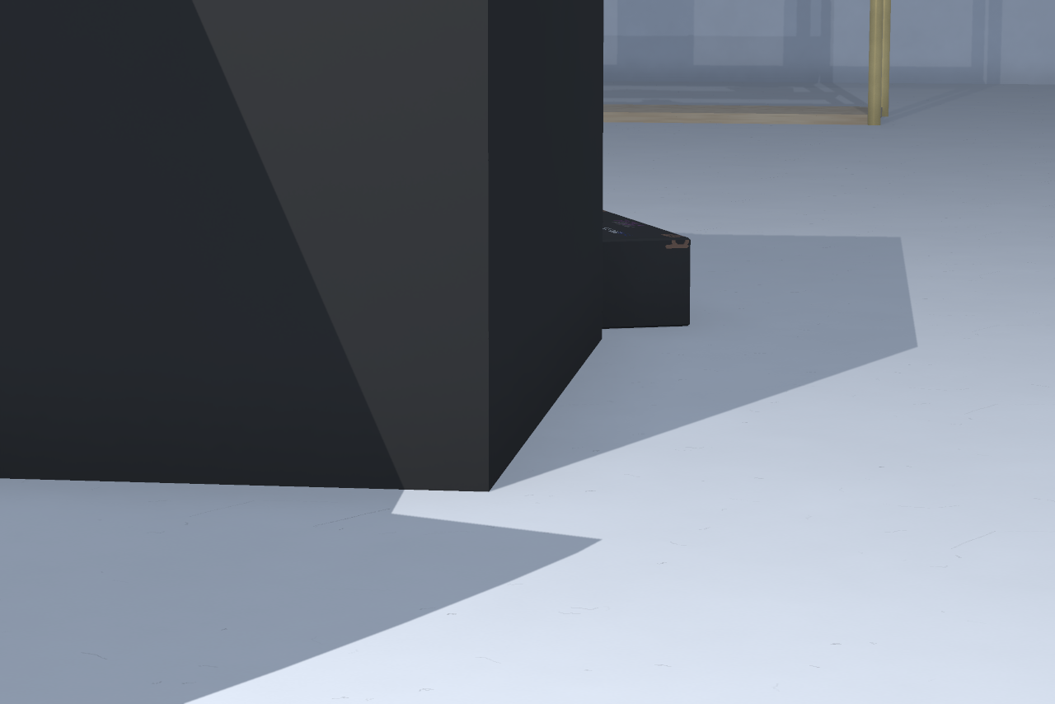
Estimate the distance between the camera and the spot at (964,116). -> around 263.6 cm
What's the depth to the spot at (376,87)? -> around 66.1 cm
What's the camera's distance to the spot at (327,65)? -> around 66.2 cm
How far is the spot at (244,44) from me, looking through this camera? -> around 66.4 cm
Does the spot at (179,603) lie beyond 30 cm of the camera? -> yes
how far the spot at (376,87) from the spot at (244,44) -> around 3.8 cm
Find the distance between the spot at (178,72) and the camera. -> around 66.8 cm
Estimate how far from the lens the spot at (422,228) is. -> around 66.5 cm
